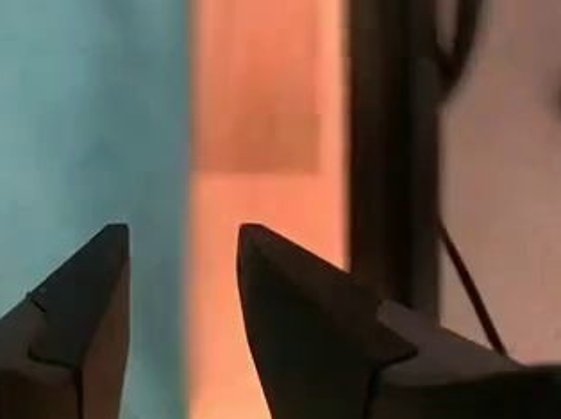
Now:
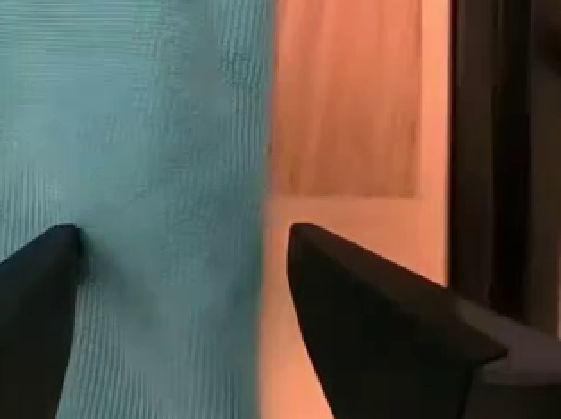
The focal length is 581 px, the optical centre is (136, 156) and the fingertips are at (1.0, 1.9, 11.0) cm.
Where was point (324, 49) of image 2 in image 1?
[237, 47]
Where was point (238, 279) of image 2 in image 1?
[167, 249]
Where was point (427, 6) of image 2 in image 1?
[324, 13]
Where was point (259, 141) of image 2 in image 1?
[184, 137]
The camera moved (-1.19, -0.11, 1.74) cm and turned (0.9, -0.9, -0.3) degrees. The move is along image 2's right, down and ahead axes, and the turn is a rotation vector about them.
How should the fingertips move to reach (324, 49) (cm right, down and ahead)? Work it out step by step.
Match in image 1: (237, 47)
Lens distortion: small
Without the rotation = (237, 47) rotated by (-0.9, 0.9, 0.3) degrees = (247, 57)
Disparity in x = 247 - 324 = -77 px
Pixels from centre = 247 - 136 = 111 px
Depth = (focal length * move right - pixels from centre * move ahead) / disparity = (581 * (-1.19) - 111 * 1.74) / (-77) = (-691.39 - 193.14) / (-77) = -884.53 / (-77) = 11.5 cm
Right of the camera = (x - centre x) * depth / focal length = (324 - 136) * 11.5 / 581 = 3.7 cm
Down from the camera = (y - centre y) * depth / focal length = (49 - 156) * 11.5 / 581 = -2.1 cm
Offset = (right, down, depth) - fingertips = (3.7, -2.1, 11.5) - (1.0, 1.9, 11.0) = (2.7, -4.0, 0.5) cm
Between the fingers? no
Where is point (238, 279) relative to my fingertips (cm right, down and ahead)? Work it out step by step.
Match in image 1: (167, 249)
Lens distortion: small
Without the rotation = (167, 249) rotated by (-0.9, 0.9, 0.3) degrees = (176, 259)
Disparity in x = 176 - 238 = -62 px
Pixels from centre = 176 - 136 = 40 px
Depth = (focal length * move right - pixels from centre * move ahead) / disparity = (581 * (-1.19) - 40 * 1.74) / (-62) = (-691.39 - 69.6) / (-62) = -760.99 / (-62) = 12.3 cm
Right of the camera = (x - centre x) * depth / focal length = (238 - 136) * 12.3 / 581 = 2.2 cm
Down from the camera = (y - centre y) * depth / focal length = (279 - 156) * 12.3 / 581 = 2.6 cm
Offset = (right, down, depth) - fingertips = (2.2, 2.6, 12.3) - (1.0, 1.9, 11.0) = (1.2, 0.7, 1.3) cm
Between the fingers? maybe
